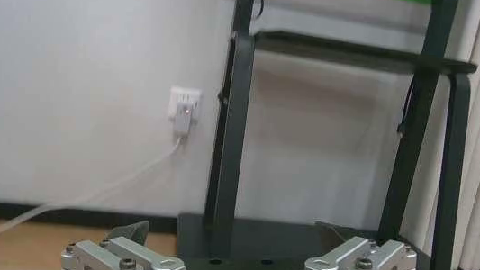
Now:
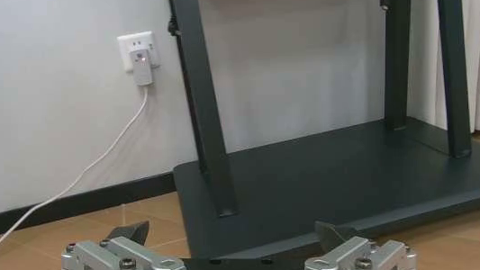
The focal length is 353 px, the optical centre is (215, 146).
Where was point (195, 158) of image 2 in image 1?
[201, 212]
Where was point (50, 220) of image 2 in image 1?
[53, 224]
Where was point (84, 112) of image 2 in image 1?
[121, 139]
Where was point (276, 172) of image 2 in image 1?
[271, 246]
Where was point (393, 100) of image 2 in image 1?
[389, 215]
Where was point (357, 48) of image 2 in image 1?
[369, 161]
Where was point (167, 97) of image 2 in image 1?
[195, 150]
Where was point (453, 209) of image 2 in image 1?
out of view
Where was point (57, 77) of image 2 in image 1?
[110, 104]
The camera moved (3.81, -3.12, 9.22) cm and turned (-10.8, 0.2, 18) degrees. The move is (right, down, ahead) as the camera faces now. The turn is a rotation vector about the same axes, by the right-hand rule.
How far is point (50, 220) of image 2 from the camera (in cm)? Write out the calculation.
Match in image 1: (53, 224)
Lens distortion: small
Without the rotation = (53, 224) rotated by (10.8, -0.2, -18) degrees = (78, 202)
Parallax in x = 78 - 50 = 28 px
Pixels from centre = 78 - 215 = -137 px
Depth = (focal length × move right - pixels from centre × move ahead) / parallax = (353 × 3.81 - (-137) × 9.22) / 28 = (1344.93 - (-1263.14)) / 28 = 2608.07 / 28 = 93.1 cm
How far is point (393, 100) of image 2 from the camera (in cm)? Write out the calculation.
Match in image 1: (389, 215)
Lens distortion: small
Without the rotation = (389, 215) rotated by (10.8, -0.2, -18) degrees = (389, 92)
Parallax in y = 92 - 100 = -8 px, too small to triangulate
Estimated depth ≈ 91.6 cm
